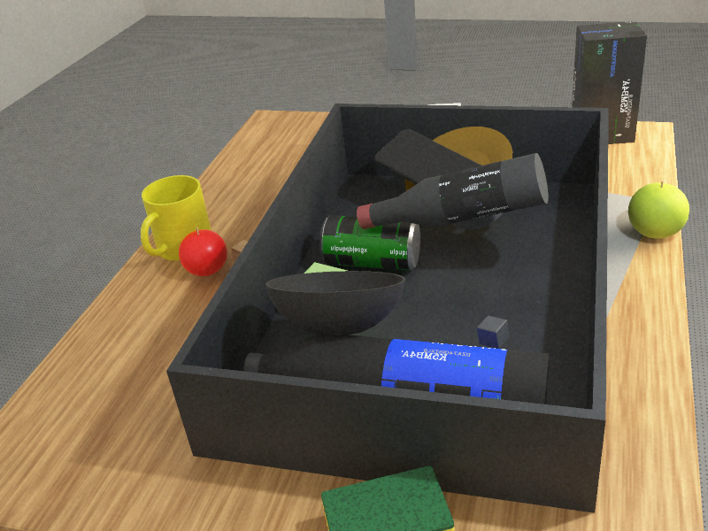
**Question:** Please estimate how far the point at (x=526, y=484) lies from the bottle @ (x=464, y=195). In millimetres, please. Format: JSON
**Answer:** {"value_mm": 352}

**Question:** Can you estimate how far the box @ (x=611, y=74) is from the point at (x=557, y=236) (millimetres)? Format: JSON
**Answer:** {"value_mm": 307}

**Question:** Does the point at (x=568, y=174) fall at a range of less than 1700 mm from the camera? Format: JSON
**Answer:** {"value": true}

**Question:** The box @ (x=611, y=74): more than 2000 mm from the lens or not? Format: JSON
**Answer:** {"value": false}

